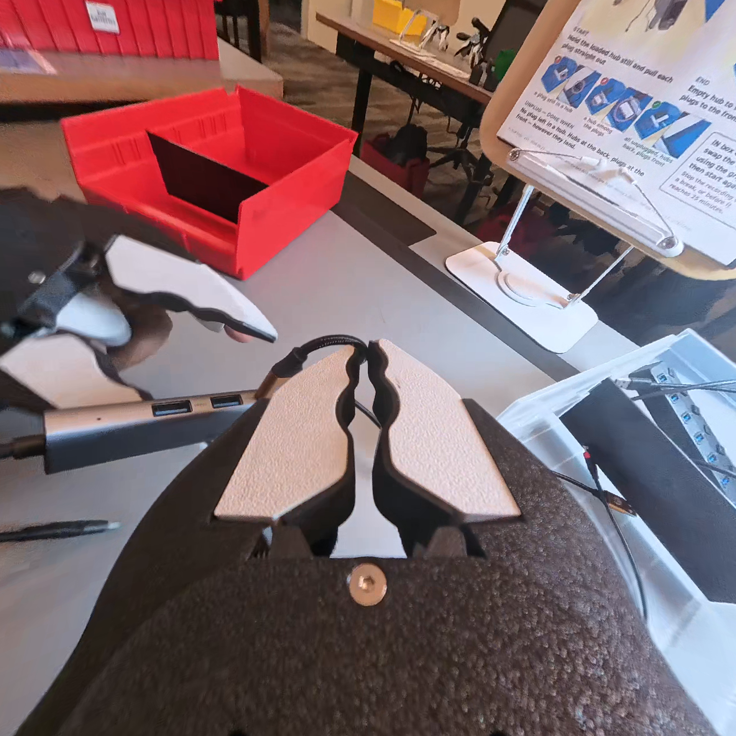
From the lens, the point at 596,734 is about 3.6 cm away.
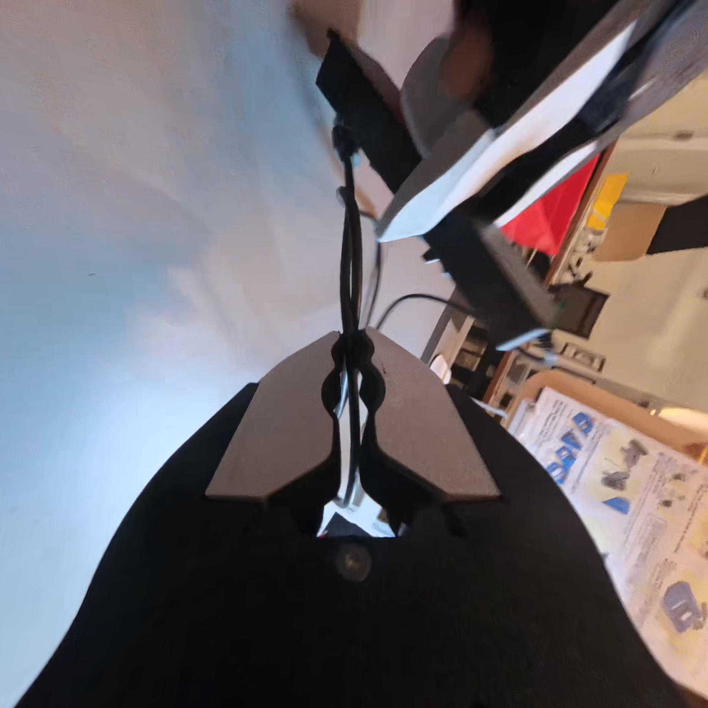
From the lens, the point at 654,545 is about 42.3 cm away.
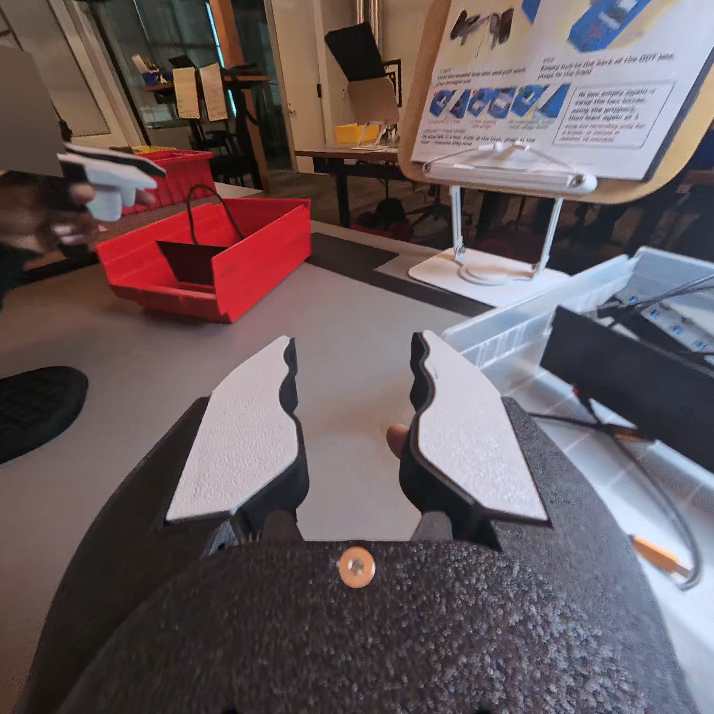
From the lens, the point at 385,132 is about 209.6 cm away.
